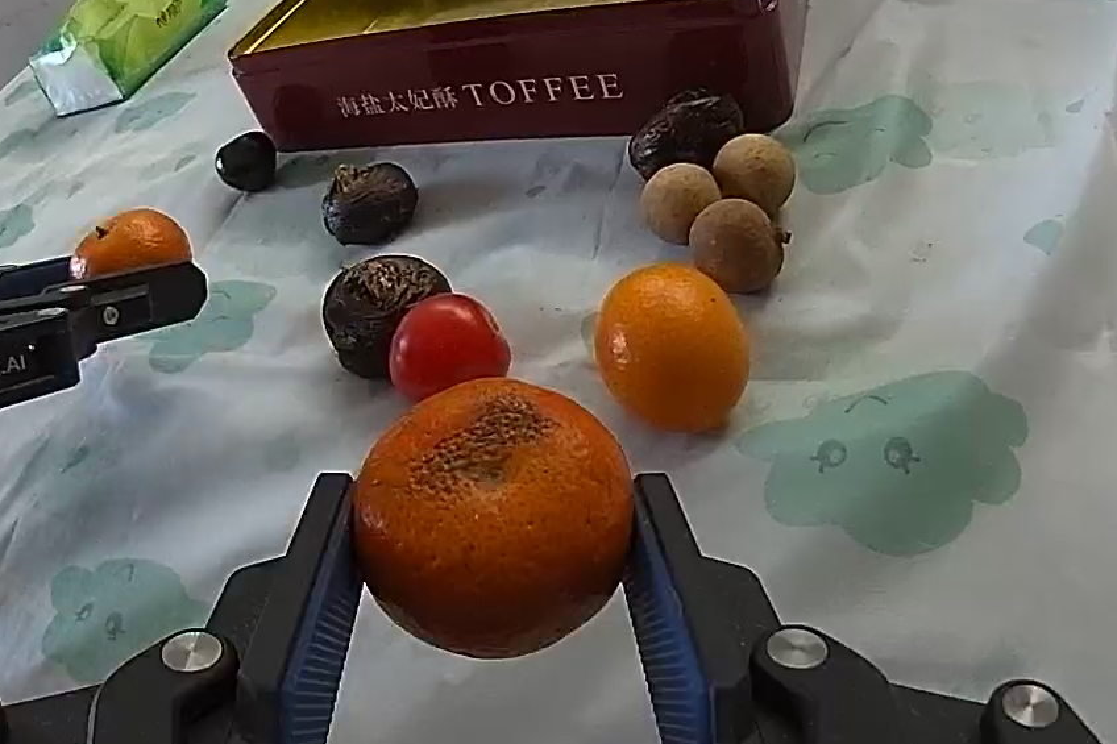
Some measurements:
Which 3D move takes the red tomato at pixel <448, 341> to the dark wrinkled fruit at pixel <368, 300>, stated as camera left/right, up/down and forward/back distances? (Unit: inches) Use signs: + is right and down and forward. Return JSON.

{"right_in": -0.9, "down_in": -0.4, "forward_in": 0.9}

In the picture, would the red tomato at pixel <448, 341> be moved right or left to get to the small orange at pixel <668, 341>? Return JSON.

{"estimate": "right"}

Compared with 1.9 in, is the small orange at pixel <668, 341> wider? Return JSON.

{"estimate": false}

